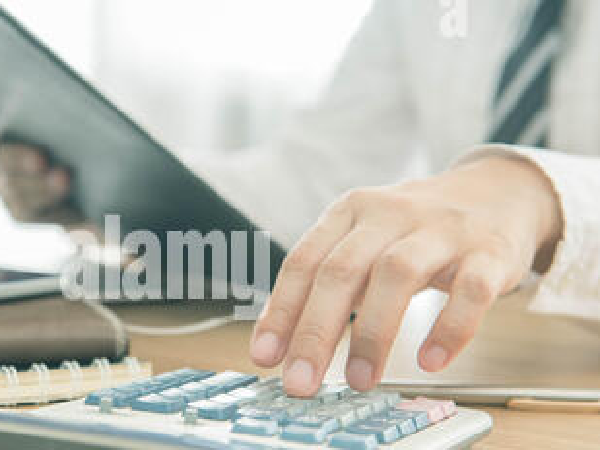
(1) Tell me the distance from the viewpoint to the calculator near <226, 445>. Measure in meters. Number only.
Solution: 0.416
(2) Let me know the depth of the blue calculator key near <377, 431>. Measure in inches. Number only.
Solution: 18.1
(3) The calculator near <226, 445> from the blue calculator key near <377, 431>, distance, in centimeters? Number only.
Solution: 6.8
